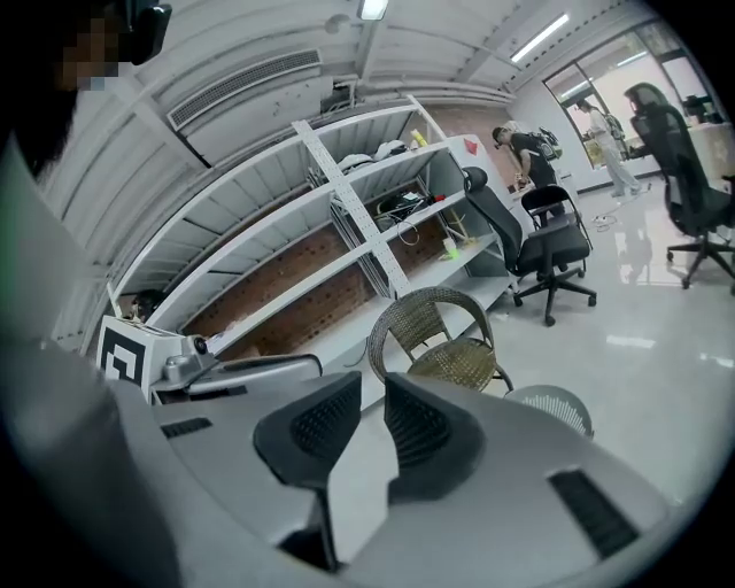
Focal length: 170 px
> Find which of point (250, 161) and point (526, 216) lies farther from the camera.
Of the pair point (250, 161) and point (526, 216), the one farther out is point (526, 216).
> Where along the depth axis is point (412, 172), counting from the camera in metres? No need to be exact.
By my estimate, point (412, 172) is 1.5 metres from the camera.
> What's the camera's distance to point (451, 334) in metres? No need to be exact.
Point (451, 334) appears at a camera distance of 1.2 metres.
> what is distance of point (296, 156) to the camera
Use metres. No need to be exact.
The camera is separated from point (296, 156) by 1.0 metres.
